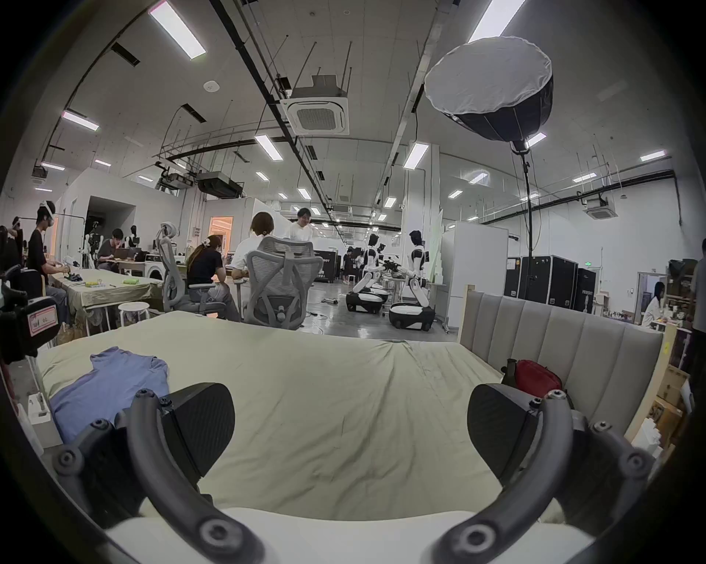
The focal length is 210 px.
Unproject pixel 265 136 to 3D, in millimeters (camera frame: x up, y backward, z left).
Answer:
(2950, -3319, 1767)

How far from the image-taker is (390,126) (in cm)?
481.0

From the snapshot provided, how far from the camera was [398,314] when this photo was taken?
120.61 inches

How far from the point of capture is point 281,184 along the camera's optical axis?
23.863 ft

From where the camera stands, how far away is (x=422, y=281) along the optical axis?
126.38 inches

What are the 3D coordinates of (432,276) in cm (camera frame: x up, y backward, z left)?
(10.9, -359.4, -142.9)

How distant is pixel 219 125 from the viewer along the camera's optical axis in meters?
4.37

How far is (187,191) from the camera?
18.515 ft

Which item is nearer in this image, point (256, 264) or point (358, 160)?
point (256, 264)

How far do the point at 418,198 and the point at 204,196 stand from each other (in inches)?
302.84

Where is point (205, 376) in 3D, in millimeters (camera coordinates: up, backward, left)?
(-327, -563, 513)

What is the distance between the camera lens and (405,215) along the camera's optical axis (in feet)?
19.89

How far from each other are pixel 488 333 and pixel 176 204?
29.307 ft

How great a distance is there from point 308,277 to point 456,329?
8.747ft

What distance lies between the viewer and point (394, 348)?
108.7cm

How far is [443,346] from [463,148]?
6747 millimetres

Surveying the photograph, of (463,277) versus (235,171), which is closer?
(463,277)

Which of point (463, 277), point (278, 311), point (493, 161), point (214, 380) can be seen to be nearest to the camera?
point (214, 380)

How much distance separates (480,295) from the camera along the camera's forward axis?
1.03 meters

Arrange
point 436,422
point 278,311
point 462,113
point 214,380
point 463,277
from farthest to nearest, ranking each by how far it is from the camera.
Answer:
point 463,277 > point 278,311 > point 462,113 > point 214,380 > point 436,422

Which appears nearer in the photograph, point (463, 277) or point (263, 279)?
point (263, 279)

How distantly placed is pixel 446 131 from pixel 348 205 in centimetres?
476.2

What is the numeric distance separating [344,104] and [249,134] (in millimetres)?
4339
